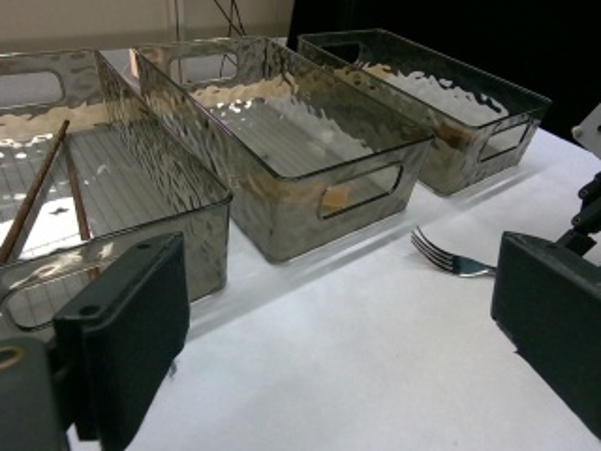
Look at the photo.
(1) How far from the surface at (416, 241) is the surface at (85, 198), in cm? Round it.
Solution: 27 centimeters
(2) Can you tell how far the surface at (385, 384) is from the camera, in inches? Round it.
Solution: 9 inches
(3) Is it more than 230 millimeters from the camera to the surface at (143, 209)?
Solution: yep
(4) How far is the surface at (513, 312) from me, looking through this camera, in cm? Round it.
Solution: 9 centimeters
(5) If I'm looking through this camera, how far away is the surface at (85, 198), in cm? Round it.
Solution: 33 centimeters
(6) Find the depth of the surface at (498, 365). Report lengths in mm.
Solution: 255 millimeters
